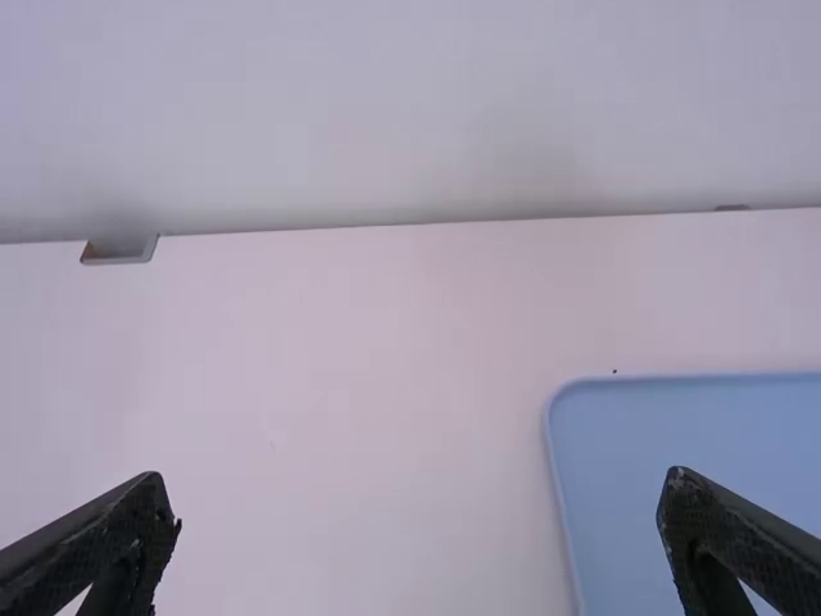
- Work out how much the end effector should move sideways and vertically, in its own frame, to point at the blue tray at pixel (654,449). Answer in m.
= 0.159 to the right, then 0.153 down
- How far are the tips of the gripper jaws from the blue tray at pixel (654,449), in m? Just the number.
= 0.291
